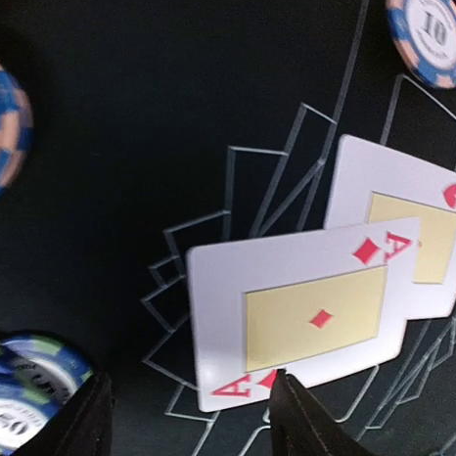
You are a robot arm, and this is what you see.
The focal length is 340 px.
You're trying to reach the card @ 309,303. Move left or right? right
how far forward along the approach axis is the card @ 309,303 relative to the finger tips about 2.0 cm
